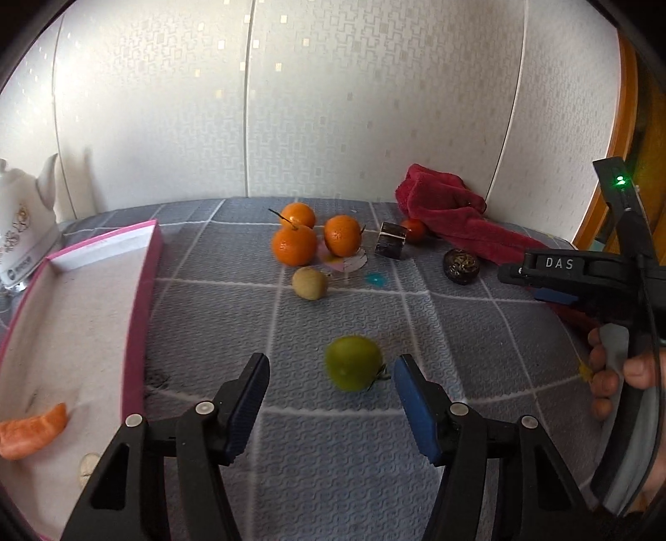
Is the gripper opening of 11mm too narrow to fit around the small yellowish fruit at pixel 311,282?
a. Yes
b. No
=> a
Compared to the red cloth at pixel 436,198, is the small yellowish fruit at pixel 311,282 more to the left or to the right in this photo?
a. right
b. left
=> b
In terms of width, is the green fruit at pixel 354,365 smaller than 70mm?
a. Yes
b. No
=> a
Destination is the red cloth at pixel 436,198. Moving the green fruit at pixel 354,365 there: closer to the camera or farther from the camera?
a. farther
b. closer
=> a
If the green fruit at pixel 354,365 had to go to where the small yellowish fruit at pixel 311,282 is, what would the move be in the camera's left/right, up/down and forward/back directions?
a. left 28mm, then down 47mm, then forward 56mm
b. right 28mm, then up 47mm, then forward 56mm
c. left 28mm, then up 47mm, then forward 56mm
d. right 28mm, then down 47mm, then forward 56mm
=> c
